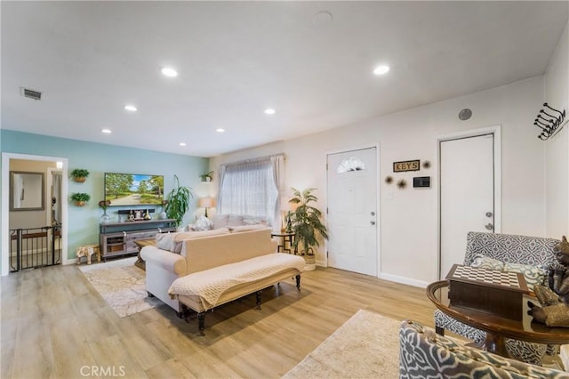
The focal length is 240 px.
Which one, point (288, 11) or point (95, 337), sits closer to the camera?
point (288, 11)

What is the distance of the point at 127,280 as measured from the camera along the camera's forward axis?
388 centimetres

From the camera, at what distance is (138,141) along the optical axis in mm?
5254

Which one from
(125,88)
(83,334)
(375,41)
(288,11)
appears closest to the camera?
(288,11)

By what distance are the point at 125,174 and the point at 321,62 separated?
5.42 m

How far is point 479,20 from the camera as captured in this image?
1762 mm

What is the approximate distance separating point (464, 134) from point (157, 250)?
13.6 ft

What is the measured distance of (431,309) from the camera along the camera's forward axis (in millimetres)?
2781

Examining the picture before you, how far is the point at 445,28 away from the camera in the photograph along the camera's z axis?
1.84 m

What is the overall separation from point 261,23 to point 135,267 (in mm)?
4832

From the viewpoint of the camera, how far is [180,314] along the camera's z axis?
2646 mm

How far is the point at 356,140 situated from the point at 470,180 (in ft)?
5.65

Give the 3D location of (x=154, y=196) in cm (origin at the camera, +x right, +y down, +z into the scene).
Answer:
(-336, 17, 620)

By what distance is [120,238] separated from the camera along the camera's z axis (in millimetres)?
5359

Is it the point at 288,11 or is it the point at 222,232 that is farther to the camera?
the point at 222,232

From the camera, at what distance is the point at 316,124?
165 inches

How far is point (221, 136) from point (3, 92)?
2.91 meters

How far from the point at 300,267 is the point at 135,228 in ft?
15.1

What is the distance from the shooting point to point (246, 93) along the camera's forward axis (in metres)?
2.93

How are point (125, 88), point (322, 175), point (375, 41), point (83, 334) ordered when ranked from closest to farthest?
point (375, 41) → point (83, 334) → point (125, 88) → point (322, 175)

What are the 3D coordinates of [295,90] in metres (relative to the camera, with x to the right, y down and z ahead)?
(0.13, -1.18, 2.86)

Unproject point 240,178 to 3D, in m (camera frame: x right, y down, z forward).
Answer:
(-1.14, -0.29, 6.25)

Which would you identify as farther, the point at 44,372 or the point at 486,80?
the point at 486,80
